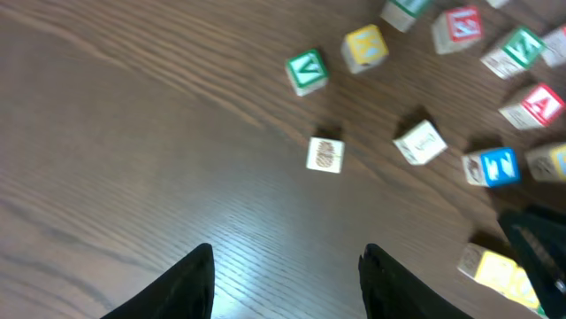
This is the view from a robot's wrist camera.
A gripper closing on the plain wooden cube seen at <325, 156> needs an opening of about 3.2 cm.
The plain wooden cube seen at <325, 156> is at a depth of 26.8 cm.
